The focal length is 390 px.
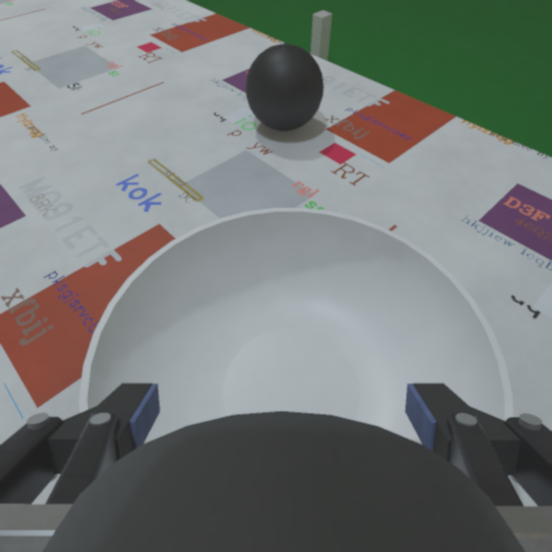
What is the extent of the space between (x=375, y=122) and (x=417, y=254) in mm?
211

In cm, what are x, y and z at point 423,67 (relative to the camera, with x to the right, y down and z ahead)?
(88.9, -125.8, 234.8)

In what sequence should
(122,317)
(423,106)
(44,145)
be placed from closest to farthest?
(122,317) < (44,145) < (423,106)

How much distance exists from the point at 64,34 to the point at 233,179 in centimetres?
36.7

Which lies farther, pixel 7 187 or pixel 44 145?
pixel 44 145

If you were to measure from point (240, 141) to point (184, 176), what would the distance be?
6.5 cm

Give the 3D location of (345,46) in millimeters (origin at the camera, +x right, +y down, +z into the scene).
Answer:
(452, -1491, 2532)

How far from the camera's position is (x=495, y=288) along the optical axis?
9.55 inches

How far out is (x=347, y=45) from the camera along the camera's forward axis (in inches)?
100.05

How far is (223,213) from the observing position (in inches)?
11.21

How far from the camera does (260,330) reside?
219 millimetres

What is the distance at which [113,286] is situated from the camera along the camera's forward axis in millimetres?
244

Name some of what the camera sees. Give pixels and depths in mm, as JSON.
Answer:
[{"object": "bowl", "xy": [294, 325], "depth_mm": 221}, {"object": "ball", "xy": [284, 87], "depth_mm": 301}]

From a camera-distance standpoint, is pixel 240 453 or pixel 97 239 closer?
pixel 240 453

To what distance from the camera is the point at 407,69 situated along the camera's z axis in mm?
2332

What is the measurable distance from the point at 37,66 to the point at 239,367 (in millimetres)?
436

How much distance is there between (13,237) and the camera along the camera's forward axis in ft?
0.886

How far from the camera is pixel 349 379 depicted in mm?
202
